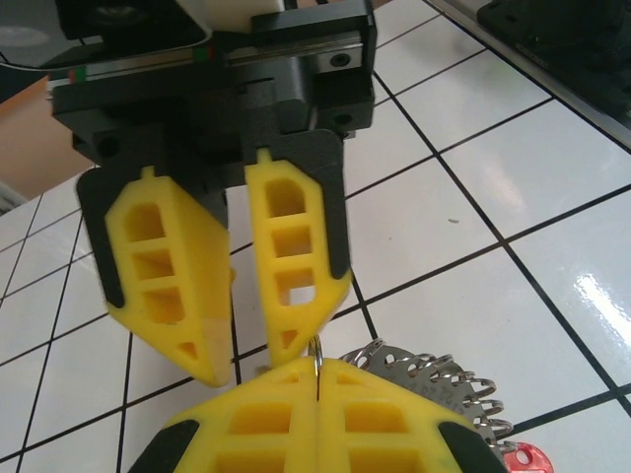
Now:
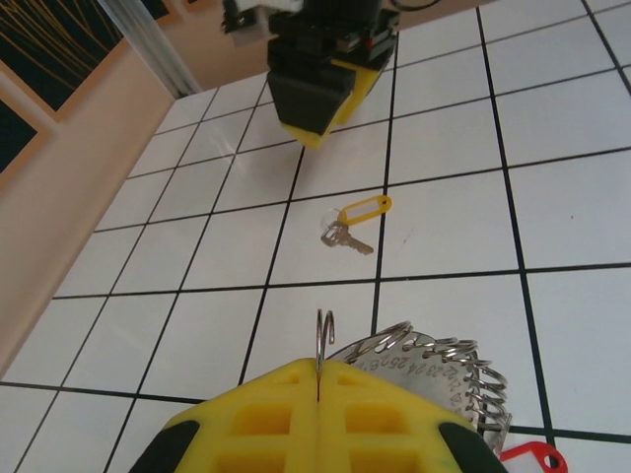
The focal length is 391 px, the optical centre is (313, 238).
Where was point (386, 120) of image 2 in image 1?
hidden
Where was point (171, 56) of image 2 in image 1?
out of view
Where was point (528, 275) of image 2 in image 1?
[371, 305]
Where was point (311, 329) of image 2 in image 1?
hidden
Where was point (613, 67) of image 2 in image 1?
[390, 95]
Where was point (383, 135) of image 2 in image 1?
hidden
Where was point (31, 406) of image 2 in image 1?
out of view
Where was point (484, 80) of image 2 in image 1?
hidden
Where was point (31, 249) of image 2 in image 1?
out of view
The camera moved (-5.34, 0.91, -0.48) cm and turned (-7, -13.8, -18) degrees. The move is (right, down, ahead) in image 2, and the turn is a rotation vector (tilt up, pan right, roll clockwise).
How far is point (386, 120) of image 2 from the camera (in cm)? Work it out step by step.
In image 1: hidden, so can't triangulate
Depth by eye ~ 41.7 cm
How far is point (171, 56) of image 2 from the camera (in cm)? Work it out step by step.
In image 1: out of view, so can't triangulate
Depth by eye ~ 69.9 cm
